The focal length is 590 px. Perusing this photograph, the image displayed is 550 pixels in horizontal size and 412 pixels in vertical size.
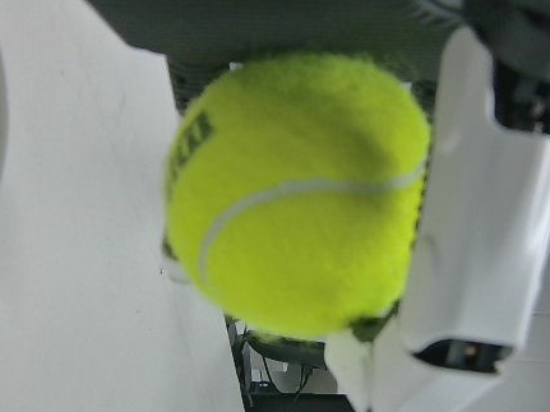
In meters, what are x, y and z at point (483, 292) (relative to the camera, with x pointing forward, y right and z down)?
(0.082, 0.029, 0.012)

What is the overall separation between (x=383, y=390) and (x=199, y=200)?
0.151 ft

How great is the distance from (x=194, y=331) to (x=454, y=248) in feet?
2.17

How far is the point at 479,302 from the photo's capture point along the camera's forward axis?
0.08m

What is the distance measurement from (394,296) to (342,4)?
0.172 ft

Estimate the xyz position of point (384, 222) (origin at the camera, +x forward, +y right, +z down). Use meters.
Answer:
(0.101, 0.019, 0.003)

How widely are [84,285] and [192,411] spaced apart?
350 millimetres

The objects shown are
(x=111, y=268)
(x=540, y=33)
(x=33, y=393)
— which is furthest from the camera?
(x=111, y=268)

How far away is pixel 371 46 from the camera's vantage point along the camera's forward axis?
9.3cm

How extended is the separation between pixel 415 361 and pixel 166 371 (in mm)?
566

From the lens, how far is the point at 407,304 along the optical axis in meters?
0.09

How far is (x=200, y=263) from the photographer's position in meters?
0.11

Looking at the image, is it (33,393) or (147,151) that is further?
(147,151)

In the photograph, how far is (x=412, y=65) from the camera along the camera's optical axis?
0.321 feet

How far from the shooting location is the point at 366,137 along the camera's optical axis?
0.323 ft

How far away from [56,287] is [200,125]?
324mm

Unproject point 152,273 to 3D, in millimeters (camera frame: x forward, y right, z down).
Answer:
(569, -118, 65)

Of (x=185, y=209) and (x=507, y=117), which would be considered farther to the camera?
(x=185, y=209)

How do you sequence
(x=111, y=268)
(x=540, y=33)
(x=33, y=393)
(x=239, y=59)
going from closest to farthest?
(x=540, y=33) → (x=239, y=59) → (x=33, y=393) → (x=111, y=268)

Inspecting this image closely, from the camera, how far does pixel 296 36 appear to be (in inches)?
3.59

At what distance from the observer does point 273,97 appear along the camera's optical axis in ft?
0.33

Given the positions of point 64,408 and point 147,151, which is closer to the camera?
point 64,408

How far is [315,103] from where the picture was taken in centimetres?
9.8
